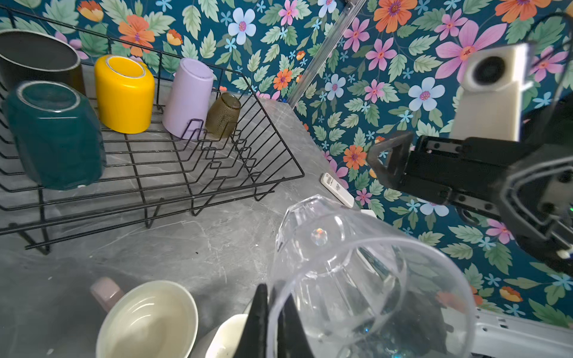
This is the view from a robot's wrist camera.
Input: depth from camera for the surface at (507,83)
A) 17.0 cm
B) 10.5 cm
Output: A
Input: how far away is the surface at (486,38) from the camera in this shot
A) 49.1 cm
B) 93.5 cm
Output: A
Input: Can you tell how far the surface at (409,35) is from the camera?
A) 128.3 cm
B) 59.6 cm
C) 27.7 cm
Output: B
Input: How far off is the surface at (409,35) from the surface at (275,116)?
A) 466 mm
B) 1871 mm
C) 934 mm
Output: A
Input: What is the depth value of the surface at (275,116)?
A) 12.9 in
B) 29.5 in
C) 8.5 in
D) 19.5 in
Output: B
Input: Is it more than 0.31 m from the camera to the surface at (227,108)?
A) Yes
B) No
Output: A
